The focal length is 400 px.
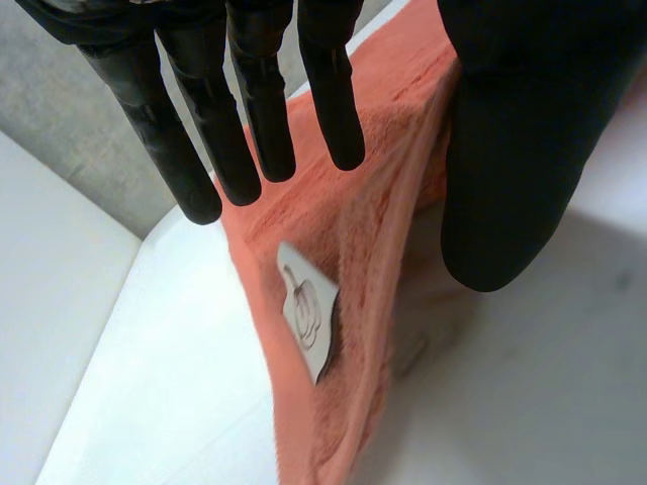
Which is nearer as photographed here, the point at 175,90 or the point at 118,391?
the point at 118,391

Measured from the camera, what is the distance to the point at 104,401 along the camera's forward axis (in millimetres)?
271

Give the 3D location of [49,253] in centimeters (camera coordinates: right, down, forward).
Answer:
(-30.9, 0.8, 44.1)

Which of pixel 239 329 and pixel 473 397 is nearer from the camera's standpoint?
pixel 473 397

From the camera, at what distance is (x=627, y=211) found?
0.113 metres

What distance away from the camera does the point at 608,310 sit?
0.100m

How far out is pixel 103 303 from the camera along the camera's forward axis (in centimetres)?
44.9

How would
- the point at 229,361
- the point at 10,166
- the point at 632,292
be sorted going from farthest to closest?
the point at 10,166 > the point at 229,361 > the point at 632,292

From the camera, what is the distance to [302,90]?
599 mm

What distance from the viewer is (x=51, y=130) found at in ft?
1.856

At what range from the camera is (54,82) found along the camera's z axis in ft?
1.783

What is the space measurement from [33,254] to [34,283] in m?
0.046

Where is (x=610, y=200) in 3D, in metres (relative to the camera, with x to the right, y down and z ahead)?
(0.086, -0.014, 0.118)

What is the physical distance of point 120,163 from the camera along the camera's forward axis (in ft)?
1.982

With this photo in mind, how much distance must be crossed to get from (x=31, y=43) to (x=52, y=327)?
0.399 meters

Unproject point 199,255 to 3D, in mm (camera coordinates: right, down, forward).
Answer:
(-111, 8, 352)

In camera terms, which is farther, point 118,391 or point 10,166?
point 10,166

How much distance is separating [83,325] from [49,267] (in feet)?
0.273

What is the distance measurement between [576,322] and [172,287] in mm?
311

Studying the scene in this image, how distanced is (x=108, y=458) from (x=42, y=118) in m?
0.535

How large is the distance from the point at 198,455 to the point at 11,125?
605mm

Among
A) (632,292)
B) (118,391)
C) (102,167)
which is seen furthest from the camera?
(102,167)

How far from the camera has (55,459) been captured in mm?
266
